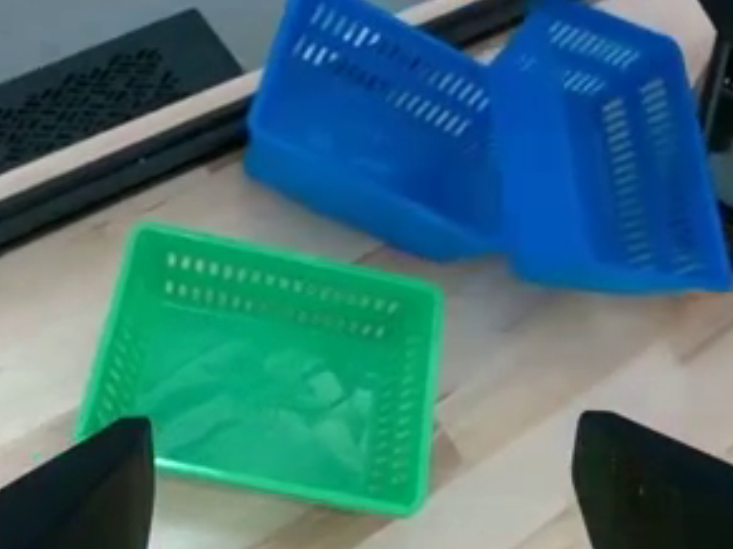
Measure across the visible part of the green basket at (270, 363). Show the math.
Real size: about 16.1 cm
Opposite edges: (101, 332), (433, 406)
Size in the image = sqrt((433 - 101)^2 + (406 - 332)^2) = 340 px
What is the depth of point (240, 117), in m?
0.48
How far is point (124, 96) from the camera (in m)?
0.79
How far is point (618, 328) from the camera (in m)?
0.48
